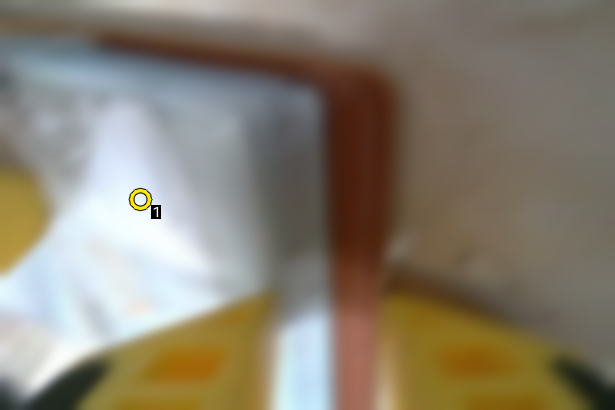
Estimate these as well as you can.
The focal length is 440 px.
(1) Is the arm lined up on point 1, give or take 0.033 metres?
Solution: No.
